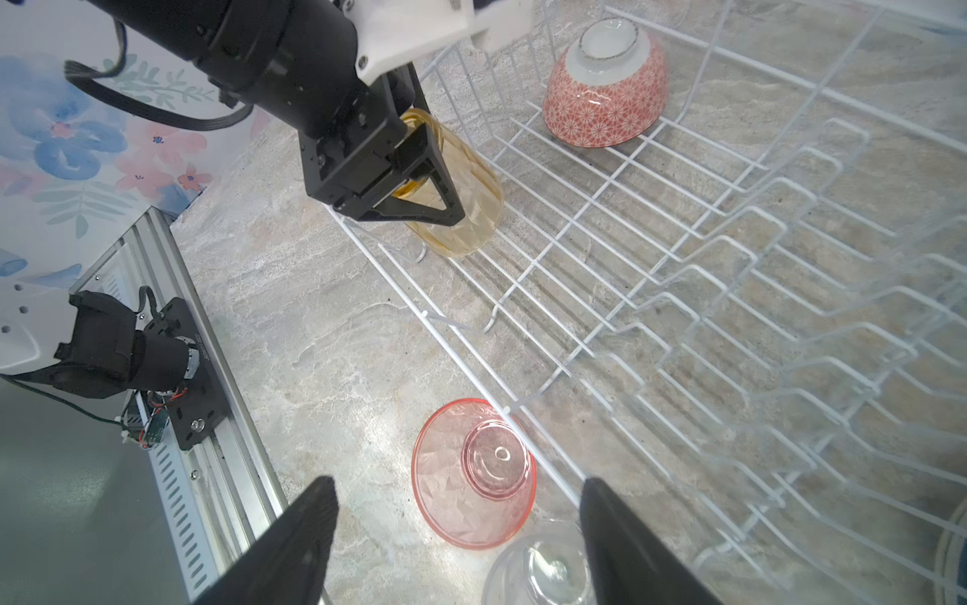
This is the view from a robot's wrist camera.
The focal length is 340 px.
the pink-red patterned bowl real width - 0.10 meters
sensor-to-pink-red patterned bowl distance - 0.29 meters
